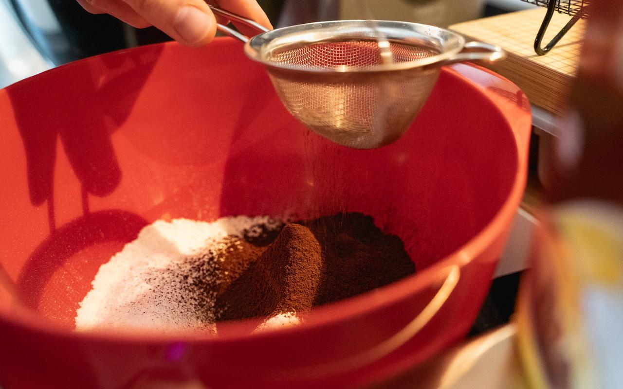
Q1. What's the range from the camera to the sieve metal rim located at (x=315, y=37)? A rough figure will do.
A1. Close to 23 cm.

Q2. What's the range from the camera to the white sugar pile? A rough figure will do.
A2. Close to 23 cm.

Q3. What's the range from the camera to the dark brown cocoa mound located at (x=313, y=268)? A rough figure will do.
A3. Close to 22 cm.

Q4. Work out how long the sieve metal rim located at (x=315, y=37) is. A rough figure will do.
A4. 8 cm.

